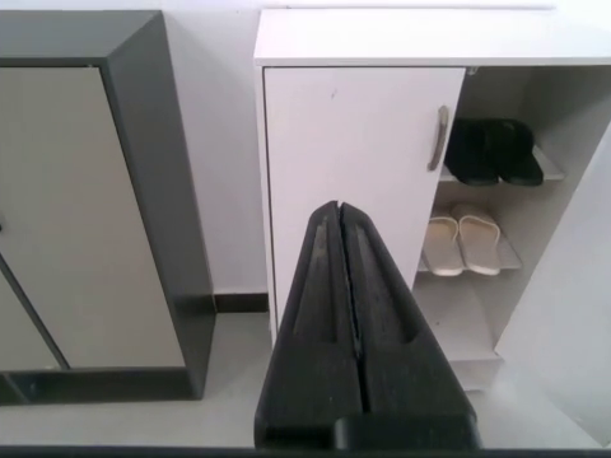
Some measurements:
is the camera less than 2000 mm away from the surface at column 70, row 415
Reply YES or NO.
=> YES
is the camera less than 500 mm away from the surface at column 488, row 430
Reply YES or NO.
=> NO
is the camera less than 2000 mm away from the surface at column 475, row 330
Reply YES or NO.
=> YES
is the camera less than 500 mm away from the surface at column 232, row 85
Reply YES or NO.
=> NO
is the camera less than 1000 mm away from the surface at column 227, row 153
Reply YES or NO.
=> YES
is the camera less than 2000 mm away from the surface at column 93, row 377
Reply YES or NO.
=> YES
